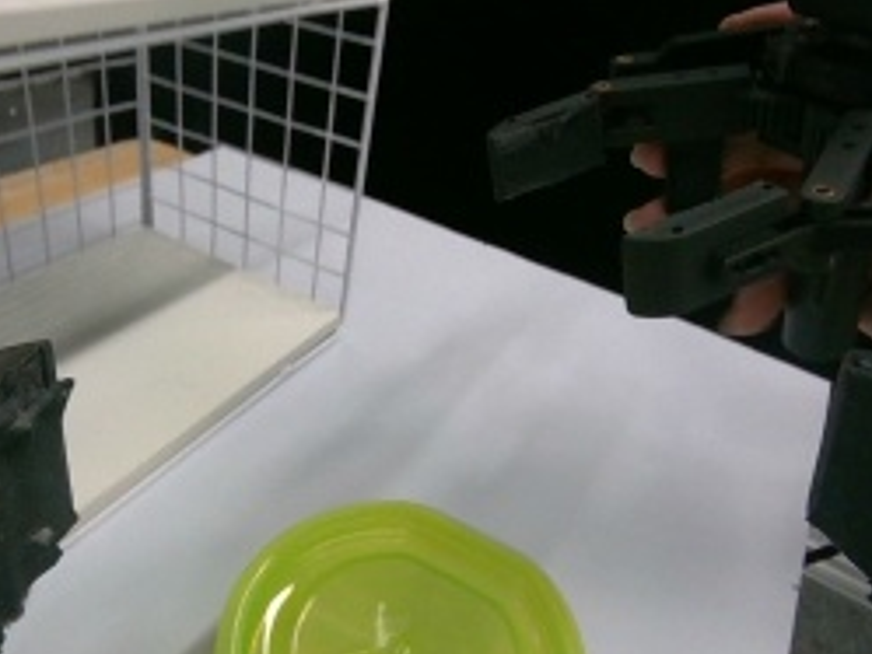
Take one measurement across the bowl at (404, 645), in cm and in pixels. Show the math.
Real size ≈ 10.6 cm
Edge pixels: (218, 633), (579, 633)
Size in the image = 579 - 218 = 361 px
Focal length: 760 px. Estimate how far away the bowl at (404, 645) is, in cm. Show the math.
Depth = focal length · real size / size in the image = 760 · 10.6 / 361 = 22.3 cm
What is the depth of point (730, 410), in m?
0.44
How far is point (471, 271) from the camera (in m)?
0.53
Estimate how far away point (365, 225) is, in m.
0.57
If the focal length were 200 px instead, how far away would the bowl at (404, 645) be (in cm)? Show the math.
Depth = focal length · real size / size in the image = 200 · 10.6 / 361 = 5.9 cm
